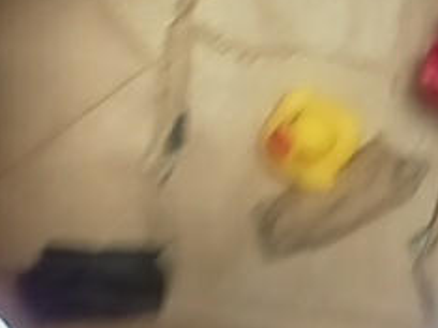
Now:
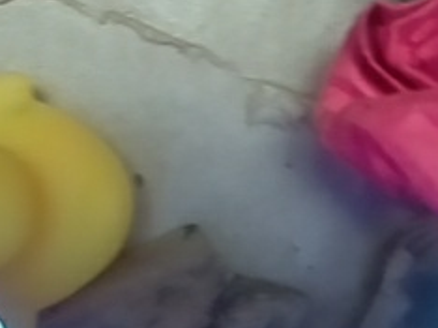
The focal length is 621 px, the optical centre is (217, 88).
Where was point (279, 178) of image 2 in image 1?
[409, 112]
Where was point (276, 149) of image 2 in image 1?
[406, 100]
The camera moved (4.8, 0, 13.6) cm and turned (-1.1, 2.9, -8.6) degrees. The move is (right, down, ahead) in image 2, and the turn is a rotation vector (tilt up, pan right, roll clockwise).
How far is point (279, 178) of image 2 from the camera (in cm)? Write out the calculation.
Match in image 1: (409, 112)
Lens distortion: small
Without the rotation = (409, 112) rotated by (1.1, -2.9, 8.6) degrees = (370, 126)
Parallax in x = 370 - 279 = 91 px
Pixels from centre = 370 - 217 = 153 px
Depth = (focal length * move right - pixels from centre * move ahead) / parallax = (621 * 4.8 - 153 * 13.6) / 91 = (2980.8 - 2080.8) / 91 = 900 / 91 = 9.9 cm
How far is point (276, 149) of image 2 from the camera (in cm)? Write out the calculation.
Match in image 1: (406, 100)
Lens distortion: small
Without the rotation = (406, 100) rotated by (1.1, -2.9, 8.6) degrees = (369, 113)
Parallax in x = 369 - 276 = 93 px
Pixels from centre = 369 - 217 = 152 px
Depth = (focal length * move right - pixels from centre * move ahead) / parallax = (621 * 4.8 - 152 * 13.6) / 93 = (2980.8 - 2067.2) / 93 = 913.6 / 93 = 9.8 cm
